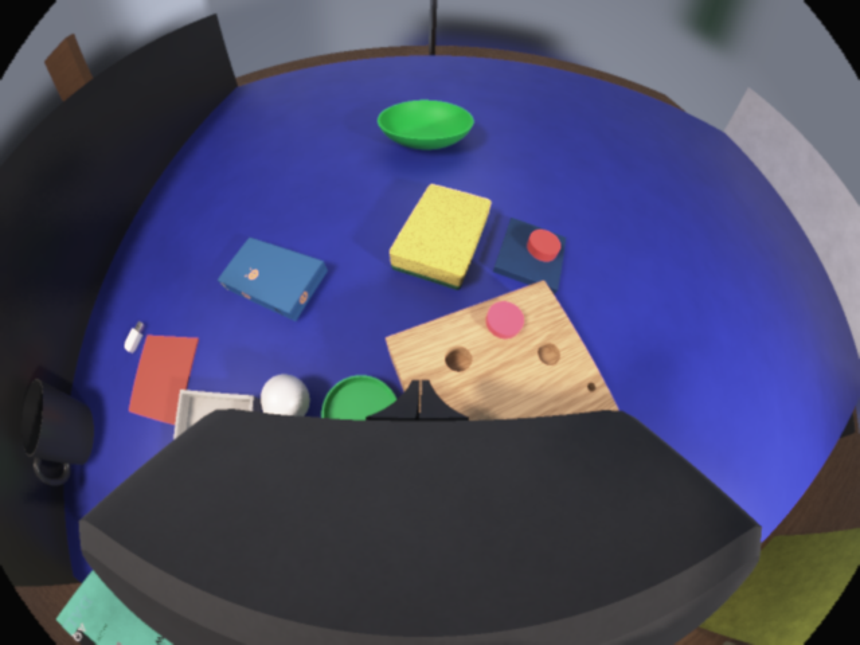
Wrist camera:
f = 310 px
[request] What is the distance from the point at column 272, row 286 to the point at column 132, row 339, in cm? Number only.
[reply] 20.4
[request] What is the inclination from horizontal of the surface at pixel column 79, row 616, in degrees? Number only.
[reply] 53
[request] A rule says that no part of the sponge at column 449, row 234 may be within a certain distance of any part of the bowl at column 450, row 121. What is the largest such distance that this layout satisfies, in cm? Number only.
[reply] 8.2
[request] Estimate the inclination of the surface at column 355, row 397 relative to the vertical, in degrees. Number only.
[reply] 90
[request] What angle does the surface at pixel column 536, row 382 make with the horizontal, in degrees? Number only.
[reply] 0
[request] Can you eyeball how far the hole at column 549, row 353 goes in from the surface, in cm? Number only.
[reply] 0.9
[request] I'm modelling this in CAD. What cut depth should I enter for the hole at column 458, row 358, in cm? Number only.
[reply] 1.4
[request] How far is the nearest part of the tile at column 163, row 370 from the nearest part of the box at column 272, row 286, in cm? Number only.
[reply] 6.0
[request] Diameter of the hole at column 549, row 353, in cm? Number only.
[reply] 1.8
